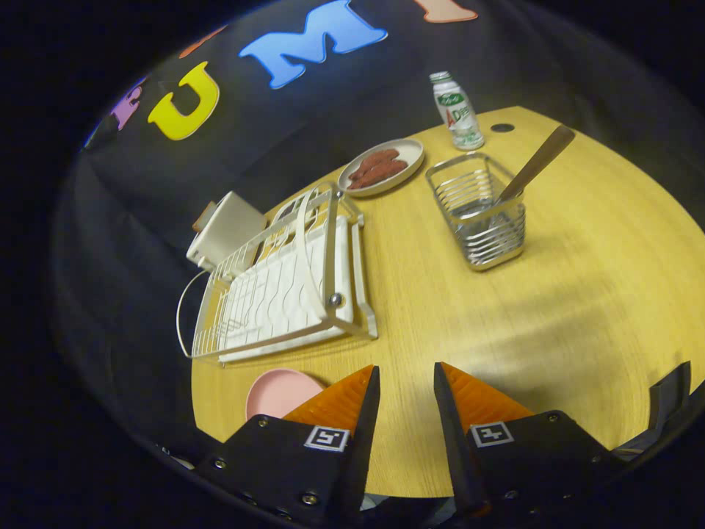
Check if the spoon at (534, 165) is closer to camera than the white box at (225, 227). Format: JSON -> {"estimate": true}
Check if the white dish rack at (286, 291) is closer to camera than the pink plate at (280, 391). Format: JSON -> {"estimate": false}
Check if the wooden table at (590, 293) is closer to camera than the spot at (486, 134). Format: JSON -> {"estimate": true}
